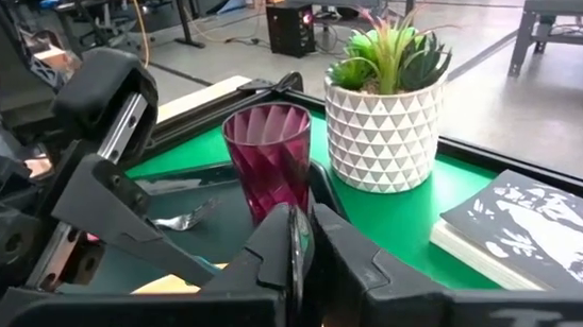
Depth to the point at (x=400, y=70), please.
Its depth is about 34.9 cm.
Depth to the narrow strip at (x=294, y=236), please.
Its depth is about 8.4 cm.
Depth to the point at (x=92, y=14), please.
Its depth is about 326.7 cm.
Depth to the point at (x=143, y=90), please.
Its depth is about 18.5 cm.
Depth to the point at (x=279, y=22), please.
Its depth is about 331.8 cm.
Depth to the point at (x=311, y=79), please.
Its depth is about 285.9 cm.
